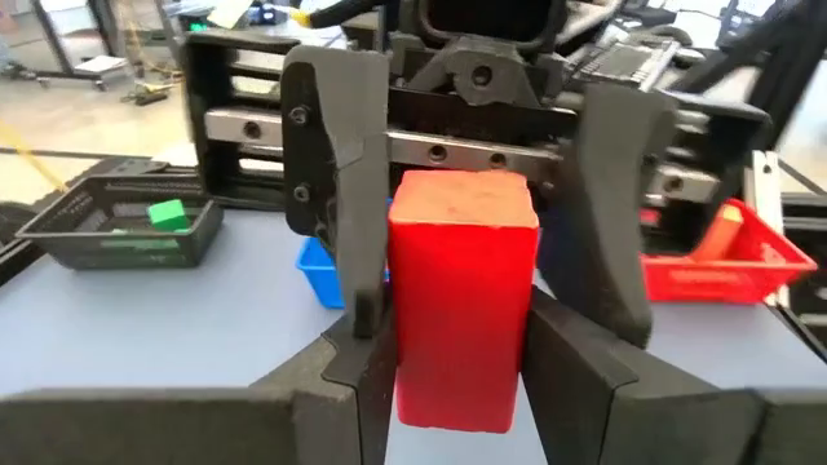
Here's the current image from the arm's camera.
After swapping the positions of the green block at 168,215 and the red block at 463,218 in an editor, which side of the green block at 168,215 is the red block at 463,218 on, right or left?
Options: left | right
left
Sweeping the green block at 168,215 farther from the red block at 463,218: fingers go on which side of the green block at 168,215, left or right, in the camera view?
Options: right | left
right
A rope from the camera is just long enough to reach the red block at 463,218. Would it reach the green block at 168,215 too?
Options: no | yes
no
